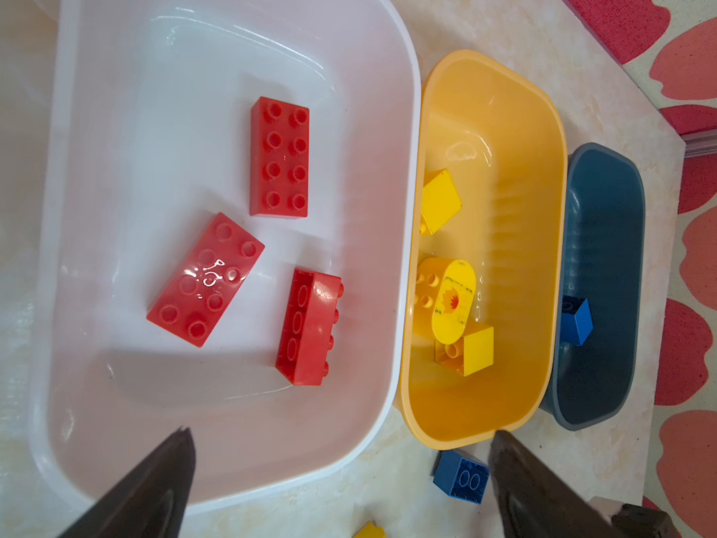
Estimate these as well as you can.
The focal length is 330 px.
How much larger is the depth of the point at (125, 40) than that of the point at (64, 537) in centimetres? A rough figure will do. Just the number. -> 10
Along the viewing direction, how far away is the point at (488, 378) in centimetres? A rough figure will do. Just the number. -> 31
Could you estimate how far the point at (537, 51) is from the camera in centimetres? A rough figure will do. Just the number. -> 37
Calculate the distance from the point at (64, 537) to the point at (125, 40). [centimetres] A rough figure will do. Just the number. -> 20
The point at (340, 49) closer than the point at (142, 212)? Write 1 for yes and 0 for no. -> 0
